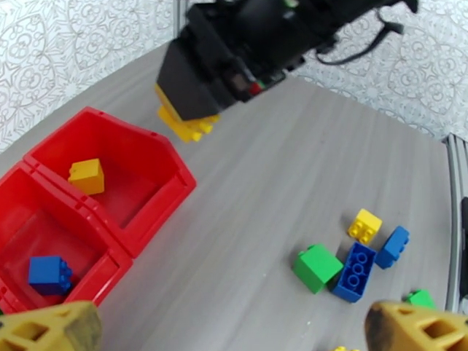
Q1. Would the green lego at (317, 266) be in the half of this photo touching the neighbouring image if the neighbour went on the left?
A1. no

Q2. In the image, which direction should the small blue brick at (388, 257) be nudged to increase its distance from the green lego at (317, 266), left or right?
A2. right

